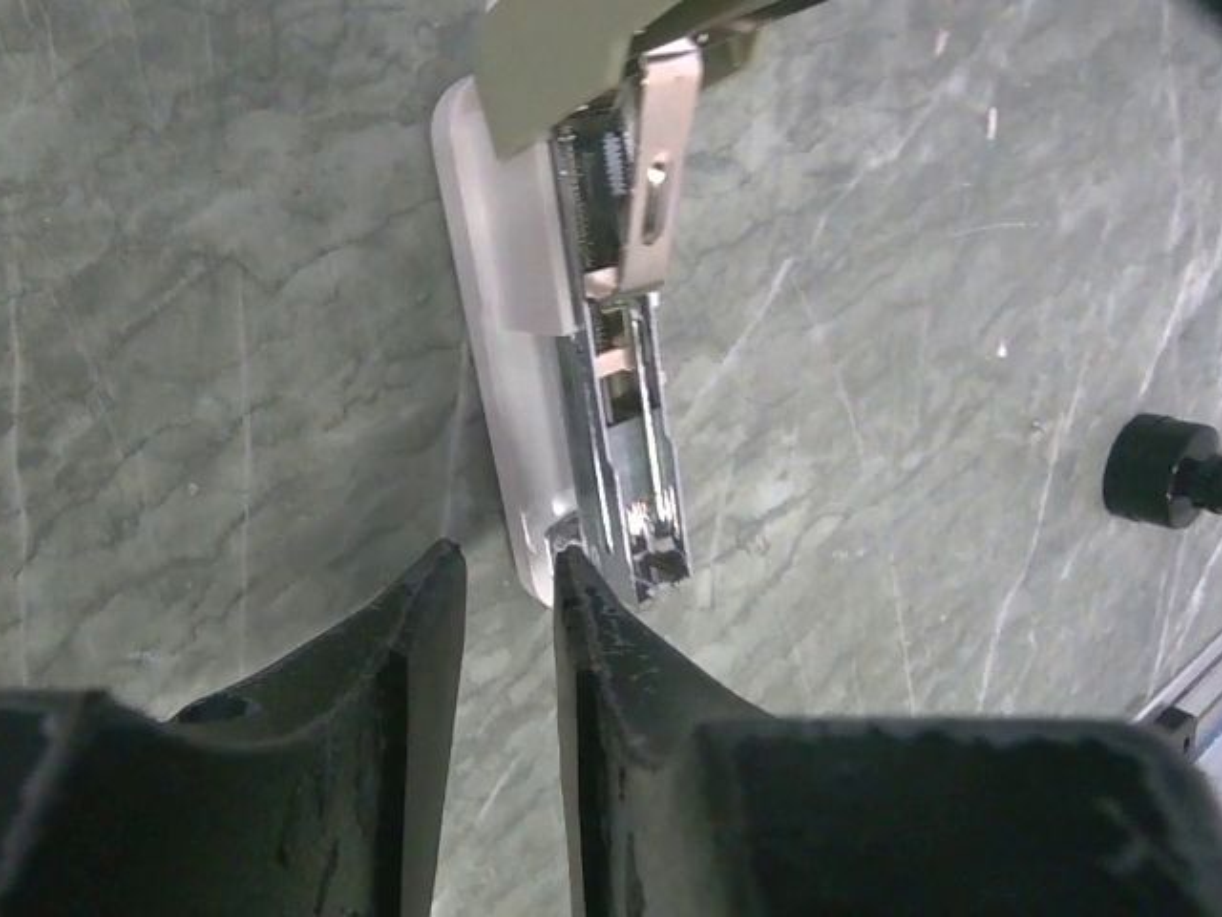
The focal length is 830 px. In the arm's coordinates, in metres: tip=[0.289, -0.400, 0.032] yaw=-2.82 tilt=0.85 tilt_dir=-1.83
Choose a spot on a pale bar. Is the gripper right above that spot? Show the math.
Pale bar: pixel (497, 285)
Where the gripper would land: (451, 528)
Offset right in the picture ≈ 0.003 m
Offset up in the picture ≈ 0.048 m
Picture right, in the arm's axes = (cos(yaw), sin(yaw)) = (cos(-2.82), sin(-2.82)) = (-0.949, -0.316)
Picture up, in the arm's axes = (-sin(yaw), cos(yaw)) = (0.316, -0.949)
Move = offset right * picture right + offset up * picture up = 0.003 * (-0.949, -0.316) + 0.048 * (0.316, -0.949) = (0.012, -0.046) m
New position = tip + move = (0.289, -0.400) + (0.012, -0.046) = (0.301, -0.446) m
Distance to move = sqrt(0.012^2 + (-0.046)^2) = 0.048 m
Lined up (within 0.02 m)? 0.048 >= 0.02, so no
